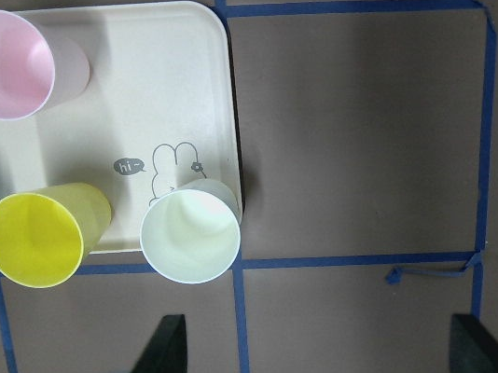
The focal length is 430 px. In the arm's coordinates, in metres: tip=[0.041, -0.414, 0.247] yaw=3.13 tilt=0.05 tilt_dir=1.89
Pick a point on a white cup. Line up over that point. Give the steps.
White cup: pixel (189, 241)
Spot straight below the gripper: (299, 185)
Offset right in the image ≈ -0.102 m
Offset up in the image ≈ -0.045 m
Image right, in the arm's axes = (cos(yaw), sin(yaw)) = (cos(3.13), sin(3.13)) = (-1.000, 0.012)
Image up, in the arm's axes = (-sin(yaw), cos(yaw)) = (-0.012, -1.000)
Move = offset right × image right + offset up × image up = -0.102 × (-1.000, 0.012) + (-0.045) × (-0.012, -1.000) = (0.103, 0.044) m
New position = tip + move = (0.041, -0.414) + (0.103, 0.044) = (0.144, -0.370) m
Distance to move = √(0.103² + 0.044²) = 0.112 m
Lined up to begin with (within 0.02 m)? 0.112 ≥ 0.02, so no
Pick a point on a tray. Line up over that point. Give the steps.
Tray: pixel (148, 129)
Spot straight below the gripper: (299, 185)
Offset right in the image ≈ -0.138 m
Offset up in the image ≈ 0.057 m
Image right, in the arm's axes = (cos(yaw), sin(yaw)) = (cos(3.13), sin(3.13)) = (-1.000, 0.012)
Image up, in the arm's axes = (-sin(yaw), cos(yaw)) = (-0.012, -1.000)
Move = offset right × image right + offset up × image up = -0.138 × (-1.000, 0.012) + 0.057 × (-0.012, -1.000) = (0.137, -0.059) m
New position = tip + move = (0.041, -0.414) + (0.137, -0.059) = (0.178, -0.473) m
Distance to move = √(0.137² + (-0.059)²) = 0.149 m
Lined up to begin with (within 0.02 m)? 0.149 ≥ 0.02, so no
